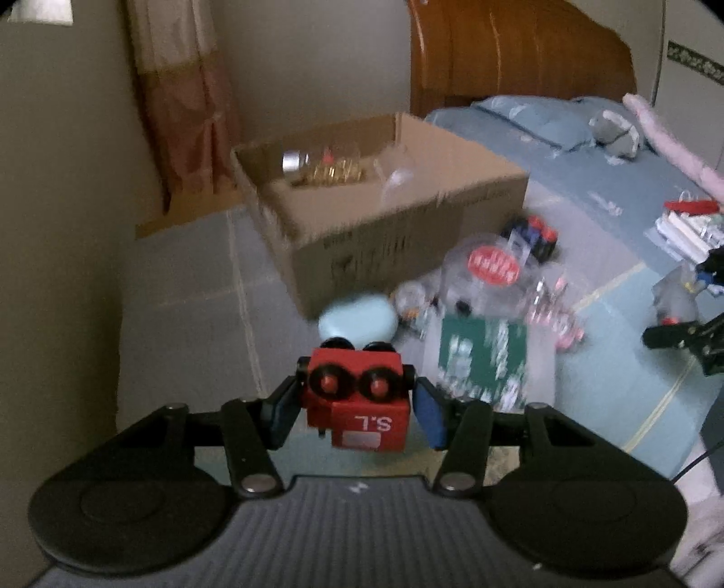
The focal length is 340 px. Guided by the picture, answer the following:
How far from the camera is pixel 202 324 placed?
0.870ft

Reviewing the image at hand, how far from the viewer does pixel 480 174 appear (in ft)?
1.138

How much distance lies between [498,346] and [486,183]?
0.493 ft

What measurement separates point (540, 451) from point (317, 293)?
199mm

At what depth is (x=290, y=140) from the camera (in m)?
0.391

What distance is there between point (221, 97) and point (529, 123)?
95.2cm

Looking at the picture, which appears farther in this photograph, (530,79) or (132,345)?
(530,79)

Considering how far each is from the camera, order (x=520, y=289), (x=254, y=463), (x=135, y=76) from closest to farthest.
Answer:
(x=254, y=463), (x=520, y=289), (x=135, y=76)

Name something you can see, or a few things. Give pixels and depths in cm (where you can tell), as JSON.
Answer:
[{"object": "white medical bottle", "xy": [489, 362], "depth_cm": 18.2}, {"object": "wooden headboard", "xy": [521, 54], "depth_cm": 100.6}, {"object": "glass jar", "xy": [326, 168]}, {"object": "red label", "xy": [489, 267], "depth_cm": 24.6}, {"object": "open cardboard box", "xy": [380, 213]}, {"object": "red toy train block", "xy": [358, 398], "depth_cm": 13.1}]

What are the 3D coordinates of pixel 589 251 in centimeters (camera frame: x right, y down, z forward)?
(26.9, -6.1, 32.2)

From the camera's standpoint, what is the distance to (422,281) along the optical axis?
29.3 centimetres

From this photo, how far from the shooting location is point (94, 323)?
0.281 m

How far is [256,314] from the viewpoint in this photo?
0.273m

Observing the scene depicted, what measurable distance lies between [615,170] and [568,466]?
113.1cm

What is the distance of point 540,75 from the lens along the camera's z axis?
3.545ft

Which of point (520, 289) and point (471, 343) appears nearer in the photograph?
point (471, 343)

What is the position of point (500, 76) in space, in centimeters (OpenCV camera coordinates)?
(57.1, -91.7, 104.3)

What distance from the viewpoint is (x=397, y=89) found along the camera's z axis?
3.775 feet
